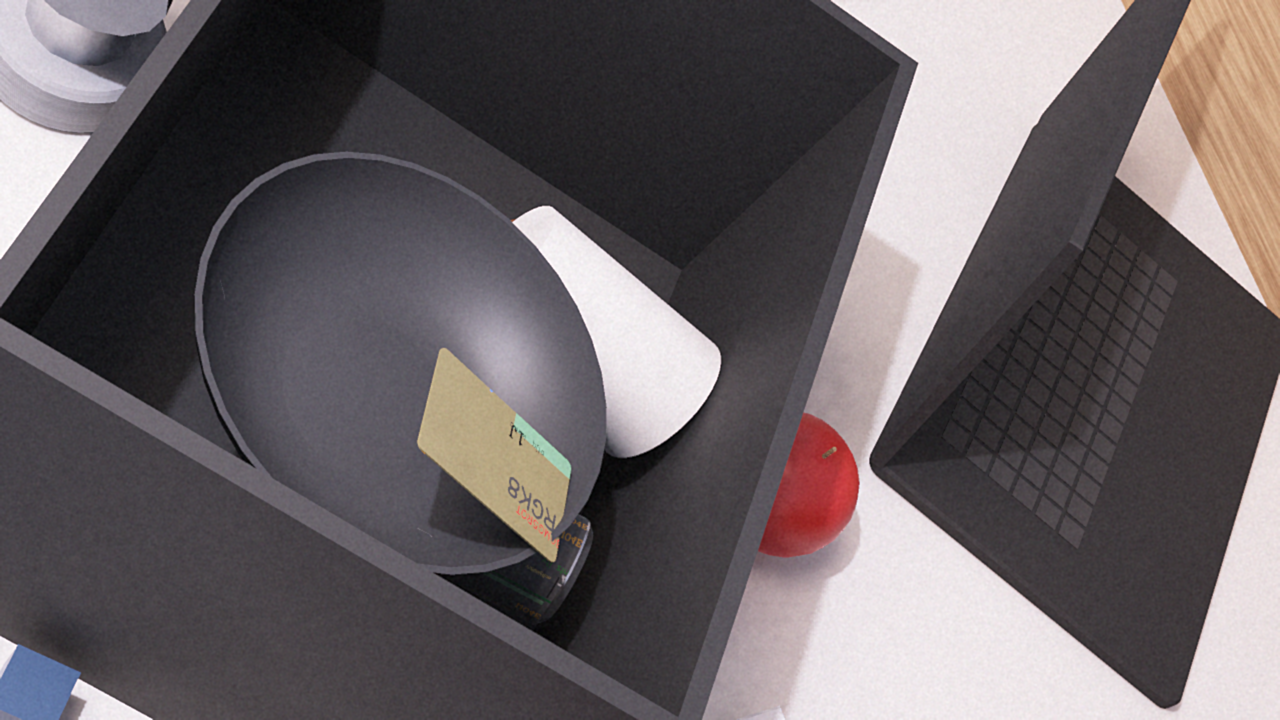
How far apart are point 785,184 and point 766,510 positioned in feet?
0.924

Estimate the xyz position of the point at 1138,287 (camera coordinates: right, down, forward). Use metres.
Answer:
(0.343, -0.050, 1.269)

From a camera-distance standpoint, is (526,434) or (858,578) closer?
(526,434)

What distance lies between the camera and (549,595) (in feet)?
2.650

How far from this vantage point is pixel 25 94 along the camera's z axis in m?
0.896

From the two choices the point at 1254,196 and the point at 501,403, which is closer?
the point at 501,403

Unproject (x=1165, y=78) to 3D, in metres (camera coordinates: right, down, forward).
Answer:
(0.402, -0.215, 1.410)

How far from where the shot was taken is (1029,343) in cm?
118.8

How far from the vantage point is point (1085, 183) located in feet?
3.175

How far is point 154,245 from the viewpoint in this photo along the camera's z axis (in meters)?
0.915

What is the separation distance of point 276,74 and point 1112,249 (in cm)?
59.7

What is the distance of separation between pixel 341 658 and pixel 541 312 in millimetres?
197

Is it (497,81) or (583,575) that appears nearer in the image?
(583,575)

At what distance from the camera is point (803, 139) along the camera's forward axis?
0.974m

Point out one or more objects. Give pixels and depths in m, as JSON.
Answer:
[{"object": "laptop", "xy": [1091, 386], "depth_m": 1.200}, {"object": "bowl", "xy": [364, 335], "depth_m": 0.806}]

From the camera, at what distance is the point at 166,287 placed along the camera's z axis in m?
0.908

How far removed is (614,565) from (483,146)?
29.5 centimetres

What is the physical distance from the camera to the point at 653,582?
799 mm
